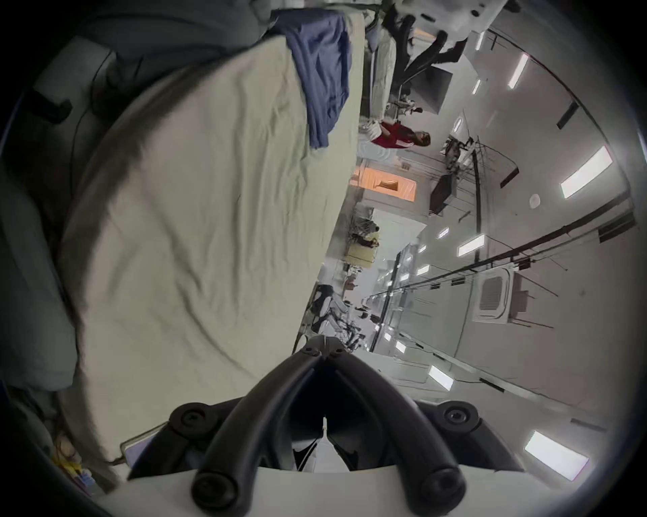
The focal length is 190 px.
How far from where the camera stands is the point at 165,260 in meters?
0.160

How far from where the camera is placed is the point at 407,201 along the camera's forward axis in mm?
7366

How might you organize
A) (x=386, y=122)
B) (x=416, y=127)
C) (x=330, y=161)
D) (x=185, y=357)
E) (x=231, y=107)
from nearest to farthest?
(x=231, y=107) → (x=185, y=357) → (x=330, y=161) → (x=386, y=122) → (x=416, y=127)

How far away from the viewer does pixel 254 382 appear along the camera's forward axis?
1.816 feet

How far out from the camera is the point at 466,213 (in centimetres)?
708.1

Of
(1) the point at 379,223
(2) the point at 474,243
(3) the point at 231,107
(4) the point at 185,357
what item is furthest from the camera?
(1) the point at 379,223

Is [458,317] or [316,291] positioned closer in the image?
[316,291]

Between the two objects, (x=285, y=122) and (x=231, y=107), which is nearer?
(x=231, y=107)

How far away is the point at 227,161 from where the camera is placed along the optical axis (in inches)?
8.17

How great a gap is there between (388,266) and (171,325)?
9.844 m

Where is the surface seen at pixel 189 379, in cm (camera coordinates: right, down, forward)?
(-22.1, 20.0, 22.3)

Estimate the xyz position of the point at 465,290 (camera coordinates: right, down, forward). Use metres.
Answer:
(5.522, 1.225, 6.046)

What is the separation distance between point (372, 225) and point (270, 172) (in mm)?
7194

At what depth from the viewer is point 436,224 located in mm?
8110

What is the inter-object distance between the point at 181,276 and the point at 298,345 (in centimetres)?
258.7

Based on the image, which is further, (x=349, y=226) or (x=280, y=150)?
(x=349, y=226)

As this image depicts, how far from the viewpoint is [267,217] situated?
364 mm

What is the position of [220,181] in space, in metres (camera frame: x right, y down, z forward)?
(-0.131, -0.099, 0.210)

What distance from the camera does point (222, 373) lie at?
331 millimetres

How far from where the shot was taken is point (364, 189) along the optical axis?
7.725 meters

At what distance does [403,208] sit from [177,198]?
26.946 feet

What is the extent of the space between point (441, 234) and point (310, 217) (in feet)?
31.014

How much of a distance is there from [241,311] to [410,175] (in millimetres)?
9134
